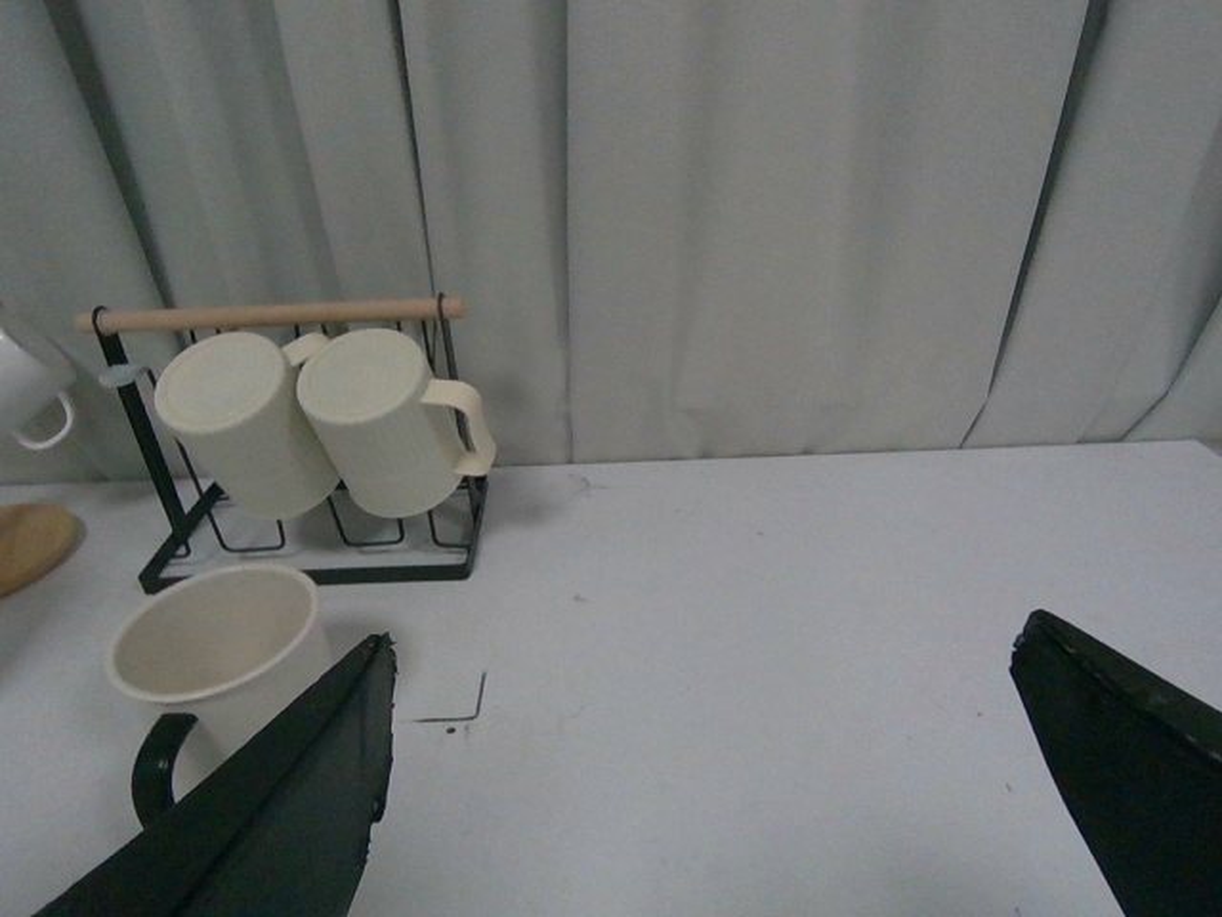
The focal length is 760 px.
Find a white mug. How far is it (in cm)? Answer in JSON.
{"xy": [222, 648], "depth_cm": 40.3}
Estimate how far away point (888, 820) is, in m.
0.36
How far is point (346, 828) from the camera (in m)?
0.08
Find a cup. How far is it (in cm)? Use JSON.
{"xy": [379, 411], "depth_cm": 41.5}
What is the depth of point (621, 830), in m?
0.36
